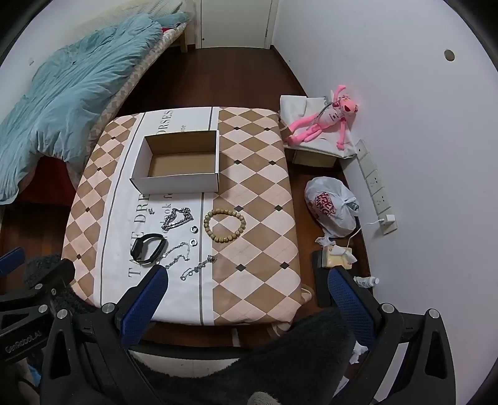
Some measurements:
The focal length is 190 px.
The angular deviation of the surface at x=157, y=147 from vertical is 3°.
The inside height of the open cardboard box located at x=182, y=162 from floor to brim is 67 mm.
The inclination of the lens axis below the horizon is 63°.
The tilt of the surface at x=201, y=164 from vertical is 89°.
